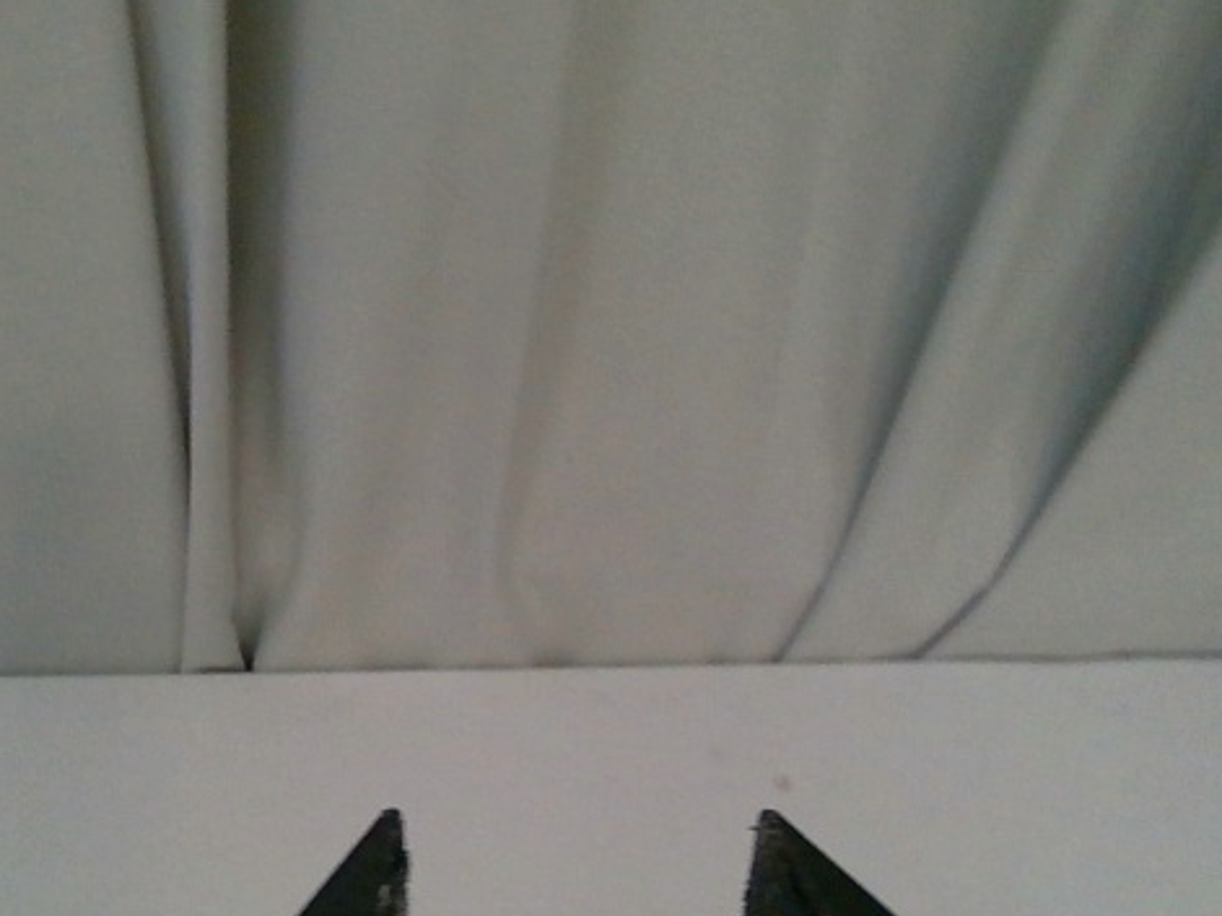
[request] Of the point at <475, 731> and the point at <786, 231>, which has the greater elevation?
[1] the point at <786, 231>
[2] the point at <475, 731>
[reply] 1
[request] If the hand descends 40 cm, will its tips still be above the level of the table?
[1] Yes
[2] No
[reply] 2
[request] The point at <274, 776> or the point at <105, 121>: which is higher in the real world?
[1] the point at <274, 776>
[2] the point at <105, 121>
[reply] 2
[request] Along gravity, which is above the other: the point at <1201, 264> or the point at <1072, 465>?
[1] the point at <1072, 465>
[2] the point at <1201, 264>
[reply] 2
